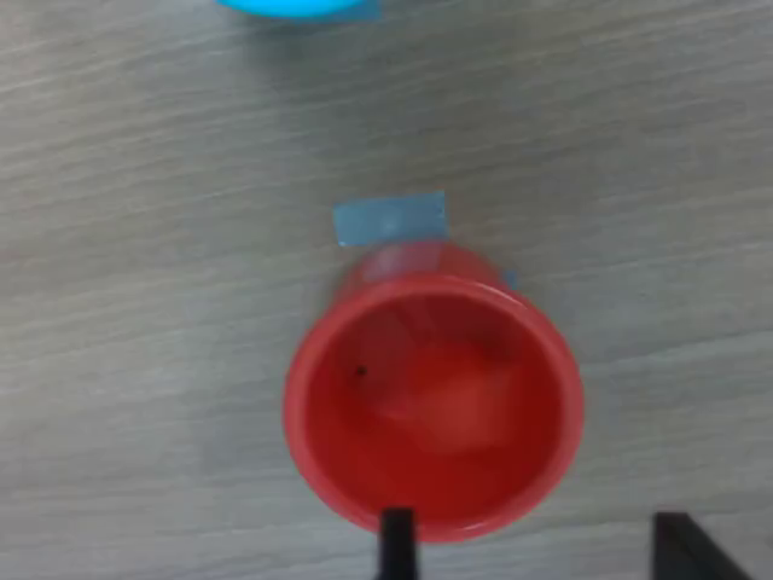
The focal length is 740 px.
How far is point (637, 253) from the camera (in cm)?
29.1
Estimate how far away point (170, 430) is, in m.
0.324
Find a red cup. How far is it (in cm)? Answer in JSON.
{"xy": [433, 392], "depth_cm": 29.1}
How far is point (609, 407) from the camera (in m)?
0.314
